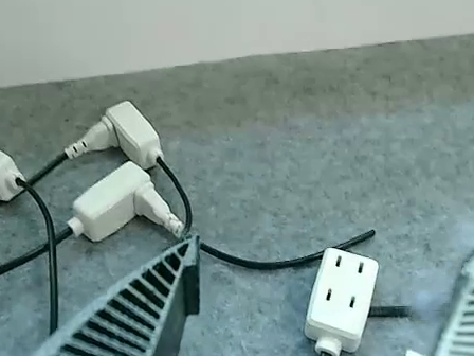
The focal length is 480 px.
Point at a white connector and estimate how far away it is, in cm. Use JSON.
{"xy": [336, 316], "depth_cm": 20.3}
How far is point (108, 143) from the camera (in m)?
0.29
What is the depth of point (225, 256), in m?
0.24
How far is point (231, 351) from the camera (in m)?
0.21
